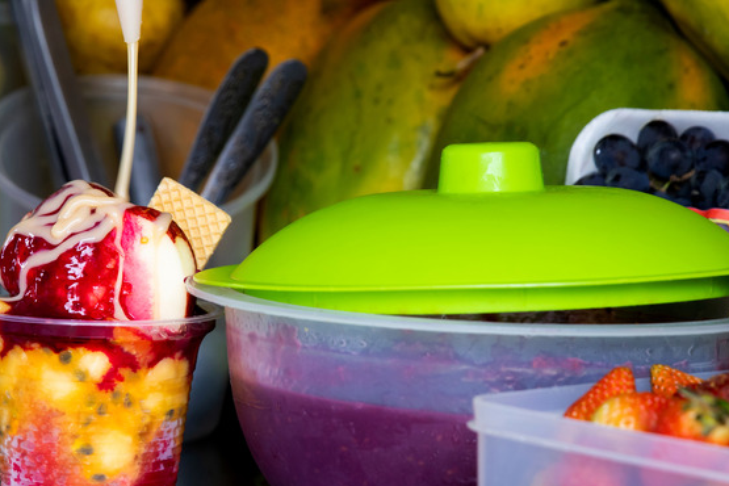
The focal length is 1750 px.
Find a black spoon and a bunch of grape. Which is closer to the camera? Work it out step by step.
Black spoon: pixel (255, 129), depth ~ 93.9 cm
Bunch of grape: pixel (702, 175), depth ~ 81.0 cm
Comparison: 81.0 < 93.9
Closer to the camera: bunch of grape
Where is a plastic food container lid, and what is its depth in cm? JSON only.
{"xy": [494, 248], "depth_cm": 63.5}
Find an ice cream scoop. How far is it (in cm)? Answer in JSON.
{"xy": [95, 259], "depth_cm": 69.9}
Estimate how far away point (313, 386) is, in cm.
65.5
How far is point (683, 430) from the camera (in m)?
0.563
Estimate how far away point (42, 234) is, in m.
0.705
